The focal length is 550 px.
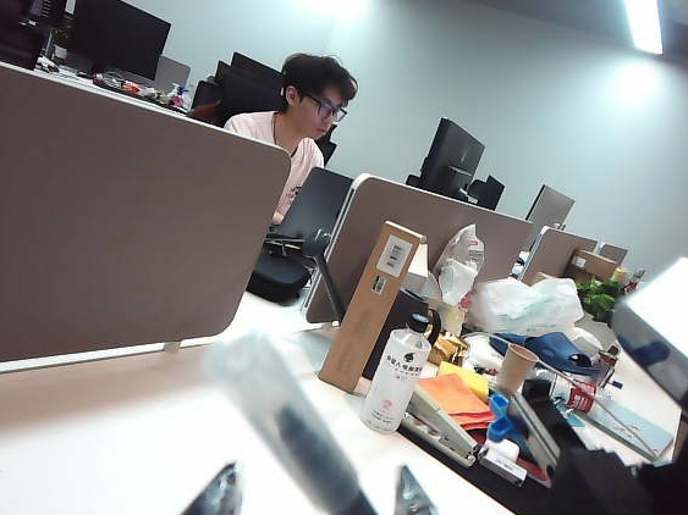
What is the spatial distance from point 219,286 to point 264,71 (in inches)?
170.03

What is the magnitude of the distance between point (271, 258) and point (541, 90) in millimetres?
3941

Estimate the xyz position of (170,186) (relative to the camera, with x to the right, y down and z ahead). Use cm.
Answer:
(-21.4, -8.8, 70.1)

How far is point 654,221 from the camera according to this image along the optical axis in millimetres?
4104

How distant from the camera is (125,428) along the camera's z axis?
25.54 inches

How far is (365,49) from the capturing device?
5.480 meters

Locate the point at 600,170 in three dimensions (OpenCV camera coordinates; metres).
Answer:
(2.024, -0.690, 4.310)

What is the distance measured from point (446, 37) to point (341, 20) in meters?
1.231

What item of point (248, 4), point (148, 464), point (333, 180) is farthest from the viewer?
point (248, 4)

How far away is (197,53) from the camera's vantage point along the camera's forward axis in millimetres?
4910

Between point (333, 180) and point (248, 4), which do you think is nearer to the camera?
point (333, 180)

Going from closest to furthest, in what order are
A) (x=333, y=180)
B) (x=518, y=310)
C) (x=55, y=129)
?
(x=55, y=129) < (x=333, y=180) < (x=518, y=310)

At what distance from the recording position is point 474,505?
758 millimetres

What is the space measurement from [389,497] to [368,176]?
566mm

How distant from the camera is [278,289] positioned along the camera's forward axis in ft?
3.997

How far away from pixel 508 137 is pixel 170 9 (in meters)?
2.970

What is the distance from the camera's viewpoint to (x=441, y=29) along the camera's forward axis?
503.0cm

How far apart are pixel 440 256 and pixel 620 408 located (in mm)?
626

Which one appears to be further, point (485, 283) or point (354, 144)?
point (354, 144)

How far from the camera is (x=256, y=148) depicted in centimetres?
78.2

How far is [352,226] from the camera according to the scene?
1.049 metres

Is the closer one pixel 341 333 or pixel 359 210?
pixel 341 333

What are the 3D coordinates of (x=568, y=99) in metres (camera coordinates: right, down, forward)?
(1.814, -1.278, 4.430)
